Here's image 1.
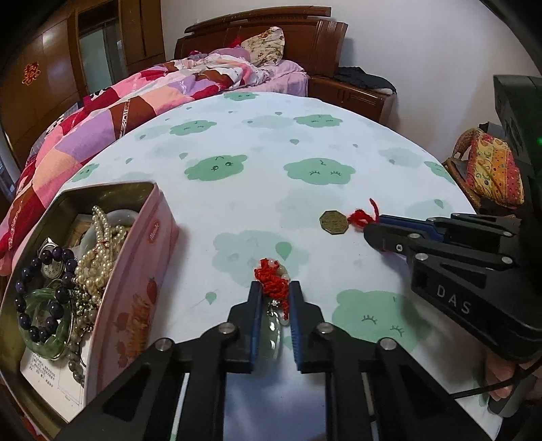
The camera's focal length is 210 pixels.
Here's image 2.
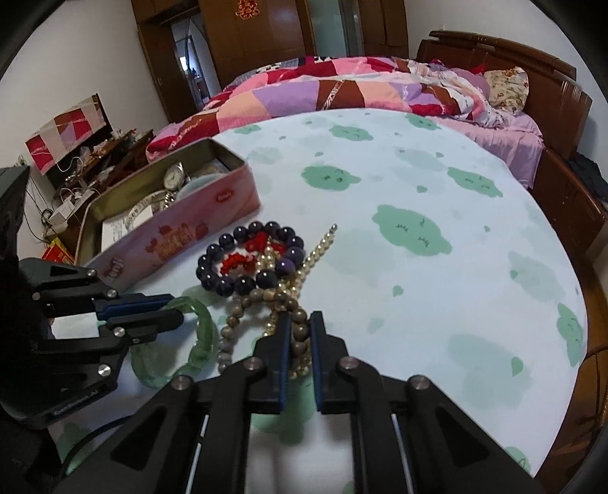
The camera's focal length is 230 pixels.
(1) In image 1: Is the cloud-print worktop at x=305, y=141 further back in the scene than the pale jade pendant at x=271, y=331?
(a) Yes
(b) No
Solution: a
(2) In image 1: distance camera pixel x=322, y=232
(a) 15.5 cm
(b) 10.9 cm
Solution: a
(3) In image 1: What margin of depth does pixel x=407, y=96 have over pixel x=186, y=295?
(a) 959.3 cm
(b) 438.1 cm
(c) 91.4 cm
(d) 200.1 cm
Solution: c
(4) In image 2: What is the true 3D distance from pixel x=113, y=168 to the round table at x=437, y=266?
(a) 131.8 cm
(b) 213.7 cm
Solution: b
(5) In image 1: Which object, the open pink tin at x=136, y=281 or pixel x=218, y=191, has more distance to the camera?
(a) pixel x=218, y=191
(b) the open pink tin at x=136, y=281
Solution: a
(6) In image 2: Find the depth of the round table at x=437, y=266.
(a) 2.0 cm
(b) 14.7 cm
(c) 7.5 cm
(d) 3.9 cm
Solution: b
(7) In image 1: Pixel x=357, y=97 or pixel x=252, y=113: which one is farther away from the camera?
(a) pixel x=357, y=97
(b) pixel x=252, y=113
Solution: a
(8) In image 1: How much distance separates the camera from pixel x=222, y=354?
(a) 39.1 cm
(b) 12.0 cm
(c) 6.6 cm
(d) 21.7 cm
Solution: c
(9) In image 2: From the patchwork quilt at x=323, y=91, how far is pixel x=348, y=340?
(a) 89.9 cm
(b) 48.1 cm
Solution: a
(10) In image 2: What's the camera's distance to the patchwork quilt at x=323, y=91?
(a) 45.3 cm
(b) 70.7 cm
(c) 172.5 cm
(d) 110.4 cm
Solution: b
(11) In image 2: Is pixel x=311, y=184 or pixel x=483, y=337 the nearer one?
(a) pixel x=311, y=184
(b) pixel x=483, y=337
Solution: b
